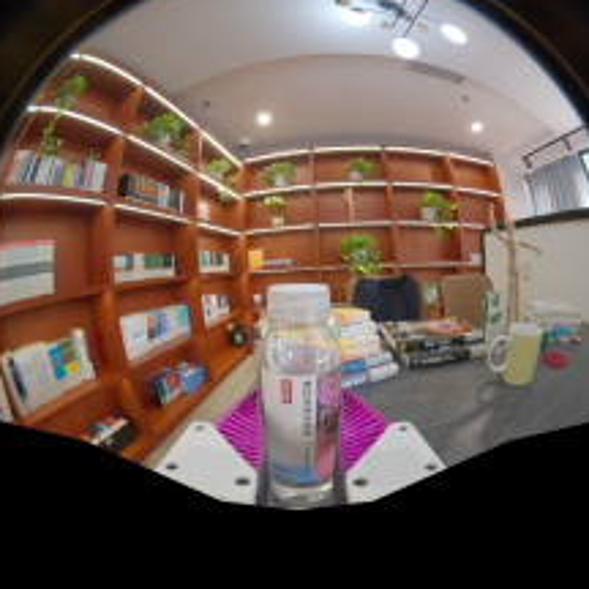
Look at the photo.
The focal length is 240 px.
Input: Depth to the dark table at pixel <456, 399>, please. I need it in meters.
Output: 0.269 meters from the camera.
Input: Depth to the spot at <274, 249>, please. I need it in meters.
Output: 2.657 meters from the camera.
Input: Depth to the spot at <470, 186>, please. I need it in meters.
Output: 2.029 meters from the camera.
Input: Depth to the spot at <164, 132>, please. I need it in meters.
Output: 1.121 meters from the camera.
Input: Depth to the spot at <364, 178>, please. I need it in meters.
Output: 2.199 meters from the camera.
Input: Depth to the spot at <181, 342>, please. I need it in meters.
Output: 1.451 meters from the camera.
